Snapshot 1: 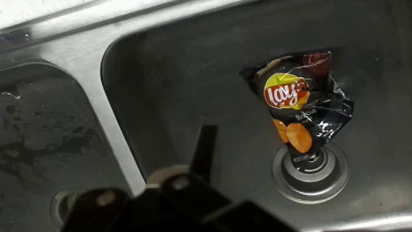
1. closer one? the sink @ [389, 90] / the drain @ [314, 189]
the sink
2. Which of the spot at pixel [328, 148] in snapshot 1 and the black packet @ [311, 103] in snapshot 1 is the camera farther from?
the spot at pixel [328, 148] in snapshot 1
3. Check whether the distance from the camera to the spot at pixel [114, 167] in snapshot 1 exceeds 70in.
no
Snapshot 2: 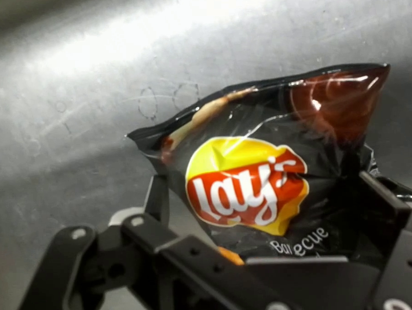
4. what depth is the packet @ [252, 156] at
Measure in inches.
5.5in
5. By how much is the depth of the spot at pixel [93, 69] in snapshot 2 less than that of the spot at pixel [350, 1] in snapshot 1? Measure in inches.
12.3in
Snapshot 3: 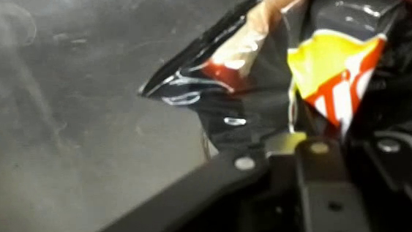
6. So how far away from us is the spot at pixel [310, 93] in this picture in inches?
5.6in
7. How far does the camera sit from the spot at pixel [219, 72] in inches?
6.2in
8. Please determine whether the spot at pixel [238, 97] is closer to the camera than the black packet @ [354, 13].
no
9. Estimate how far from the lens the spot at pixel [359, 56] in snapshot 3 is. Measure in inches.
5.3in
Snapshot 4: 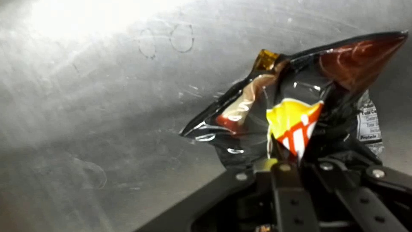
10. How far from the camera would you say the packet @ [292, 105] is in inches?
5.5in
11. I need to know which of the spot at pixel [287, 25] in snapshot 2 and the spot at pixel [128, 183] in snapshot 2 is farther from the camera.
the spot at pixel [128, 183] in snapshot 2
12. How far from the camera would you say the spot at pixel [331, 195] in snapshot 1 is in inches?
25.0in
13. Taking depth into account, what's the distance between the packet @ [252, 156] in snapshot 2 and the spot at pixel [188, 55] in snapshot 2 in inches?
2.9in
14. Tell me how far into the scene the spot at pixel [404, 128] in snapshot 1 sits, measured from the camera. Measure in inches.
22.0in
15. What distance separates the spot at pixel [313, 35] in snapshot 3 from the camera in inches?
5.6in
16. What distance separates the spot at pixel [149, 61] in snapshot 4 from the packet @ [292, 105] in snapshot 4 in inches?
4.1in
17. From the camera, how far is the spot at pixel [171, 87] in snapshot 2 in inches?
7.3in
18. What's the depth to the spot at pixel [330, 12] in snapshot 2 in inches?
6.4in
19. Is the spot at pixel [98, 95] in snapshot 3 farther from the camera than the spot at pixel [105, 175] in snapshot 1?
no
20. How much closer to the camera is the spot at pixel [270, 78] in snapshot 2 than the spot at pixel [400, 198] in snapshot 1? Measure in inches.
16.8in
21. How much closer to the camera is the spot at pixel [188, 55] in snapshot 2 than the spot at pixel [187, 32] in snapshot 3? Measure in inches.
3.5in
